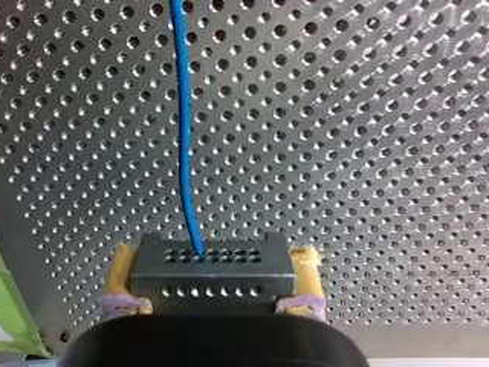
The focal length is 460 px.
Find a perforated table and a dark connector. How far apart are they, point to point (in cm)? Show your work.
Perforated table: at (378, 153), depth ≈ 36.1 cm
Dark connector: at (211, 277), depth ≈ 10.9 cm
Difference in the image plane ≈ 14.2 cm
Depth difference = 36.1 - 10.9 = 25.2 cm
Distance = sqrt(difference in the image plane^2 + depth difference^2) = sqrt(14.2^2 + 25.2^2) = 28.9 cm
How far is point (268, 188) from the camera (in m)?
0.39
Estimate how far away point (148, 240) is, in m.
0.12
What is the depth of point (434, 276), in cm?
43.9
